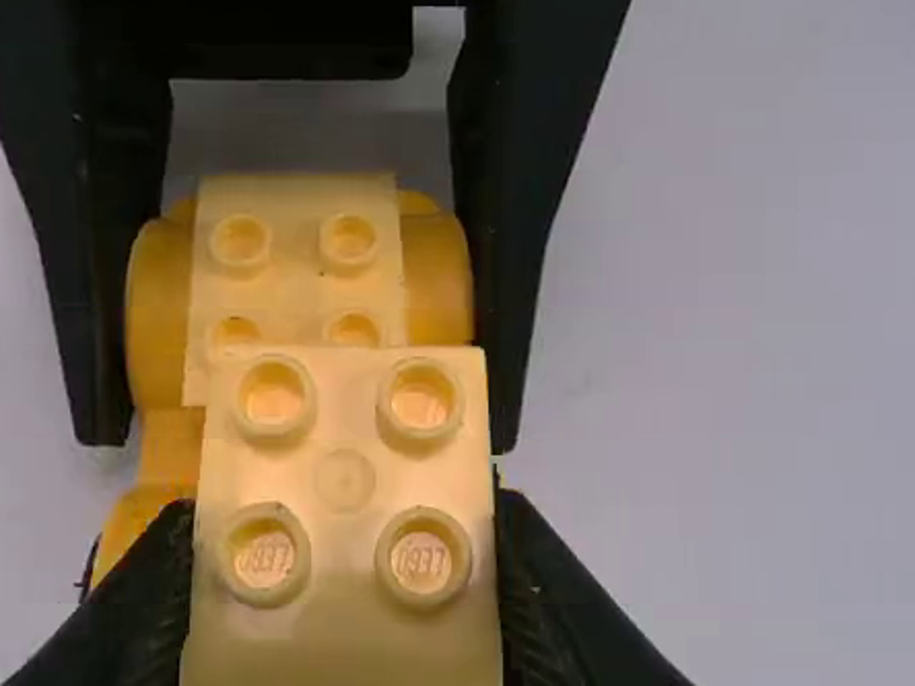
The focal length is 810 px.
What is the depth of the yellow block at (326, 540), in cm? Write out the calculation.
True span ~ 3.1 cm
Edge pixels: (196, 540), (493, 540)
Apparent span = 493 - 196 = 297 px
Distance from the camera = focal length * true span / apparent span = 810 * 3.1 / 297 = 8.5 cm
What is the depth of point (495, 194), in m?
0.12
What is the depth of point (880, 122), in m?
0.19
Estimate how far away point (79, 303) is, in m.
0.12
